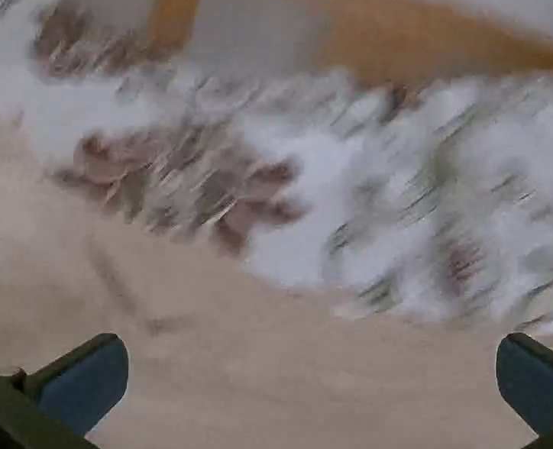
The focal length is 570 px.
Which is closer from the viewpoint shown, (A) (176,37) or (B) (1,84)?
(B) (1,84)

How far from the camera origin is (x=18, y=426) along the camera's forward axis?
0.236ft

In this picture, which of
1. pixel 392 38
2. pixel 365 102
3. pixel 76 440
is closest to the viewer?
pixel 76 440

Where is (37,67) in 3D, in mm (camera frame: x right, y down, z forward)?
(-225, -144, 487)

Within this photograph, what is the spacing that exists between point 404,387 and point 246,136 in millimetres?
240

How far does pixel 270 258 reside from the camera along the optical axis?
33.8cm

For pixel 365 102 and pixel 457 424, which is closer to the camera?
pixel 457 424

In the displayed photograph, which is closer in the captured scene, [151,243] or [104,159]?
[151,243]

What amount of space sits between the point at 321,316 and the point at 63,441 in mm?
237

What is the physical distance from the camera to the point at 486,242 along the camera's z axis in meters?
0.358

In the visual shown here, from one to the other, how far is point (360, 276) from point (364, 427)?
121 mm

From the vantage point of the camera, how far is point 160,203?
34.9 centimetres

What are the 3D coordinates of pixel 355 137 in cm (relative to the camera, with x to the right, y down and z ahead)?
(6.3, -7.0, 44.9)

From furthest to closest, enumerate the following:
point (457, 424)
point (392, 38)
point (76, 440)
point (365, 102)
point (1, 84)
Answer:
point (392, 38) → point (365, 102) → point (1, 84) → point (457, 424) → point (76, 440)

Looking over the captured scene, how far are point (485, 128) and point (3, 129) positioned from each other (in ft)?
1.222

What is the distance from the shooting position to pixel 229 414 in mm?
228

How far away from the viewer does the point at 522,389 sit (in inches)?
4.34

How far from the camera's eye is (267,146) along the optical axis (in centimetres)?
42.1

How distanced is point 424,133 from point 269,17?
0.239 m

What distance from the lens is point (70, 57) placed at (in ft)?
1.672

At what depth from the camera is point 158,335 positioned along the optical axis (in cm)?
26.1

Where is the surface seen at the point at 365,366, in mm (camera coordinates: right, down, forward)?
(43, 70, 271)

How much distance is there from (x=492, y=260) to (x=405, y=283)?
0.060 meters
